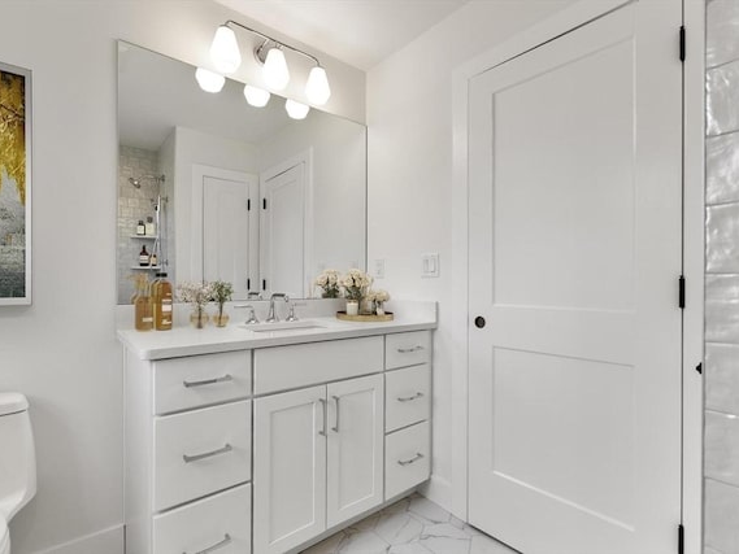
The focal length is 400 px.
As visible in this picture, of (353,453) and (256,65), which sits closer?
(353,453)

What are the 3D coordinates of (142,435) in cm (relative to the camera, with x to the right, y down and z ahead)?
(-74, 51, 130)

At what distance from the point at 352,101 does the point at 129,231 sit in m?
1.44

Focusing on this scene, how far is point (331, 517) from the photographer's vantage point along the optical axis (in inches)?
62.7

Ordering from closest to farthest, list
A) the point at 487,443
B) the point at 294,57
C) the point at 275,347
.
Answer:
the point at 275,347
the point at 487,443
the point at 294,57

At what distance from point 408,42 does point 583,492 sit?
223 centimetres

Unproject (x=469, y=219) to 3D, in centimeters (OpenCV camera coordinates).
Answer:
(46, -26, 184)

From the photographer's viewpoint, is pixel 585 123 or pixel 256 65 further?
pixel 256 65

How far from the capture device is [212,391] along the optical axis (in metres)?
1.30

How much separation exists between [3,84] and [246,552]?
5.85 ft

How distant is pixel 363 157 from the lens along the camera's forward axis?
242 cm

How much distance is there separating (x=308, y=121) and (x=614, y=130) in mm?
1480

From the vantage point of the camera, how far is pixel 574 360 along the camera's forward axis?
4.88 feet

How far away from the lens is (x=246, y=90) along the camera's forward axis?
1958 millimetres

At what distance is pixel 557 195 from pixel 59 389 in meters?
1.99

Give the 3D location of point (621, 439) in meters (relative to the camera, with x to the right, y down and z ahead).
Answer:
(0.85, 0.55, 1.37)

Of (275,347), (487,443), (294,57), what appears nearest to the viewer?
(275,347)

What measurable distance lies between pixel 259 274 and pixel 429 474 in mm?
1304

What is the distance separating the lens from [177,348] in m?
1.21

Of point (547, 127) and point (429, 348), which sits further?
point (429, 348)

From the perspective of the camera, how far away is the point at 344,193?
236 centimetres

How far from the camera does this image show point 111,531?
154 cm

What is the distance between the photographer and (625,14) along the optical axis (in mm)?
1347
